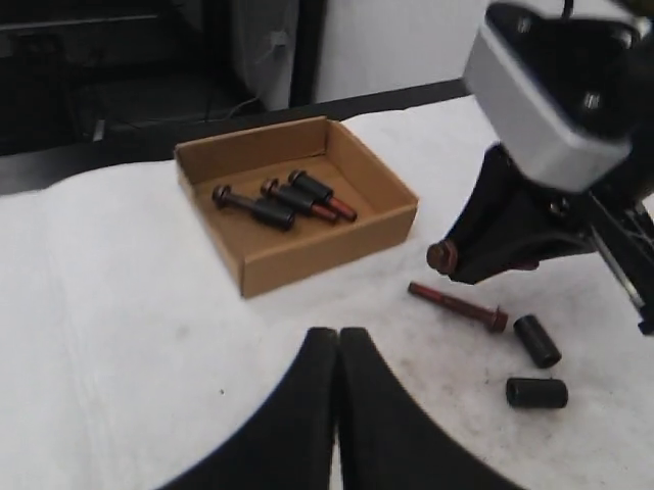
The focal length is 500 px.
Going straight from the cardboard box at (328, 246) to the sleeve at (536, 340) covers 6 inches.
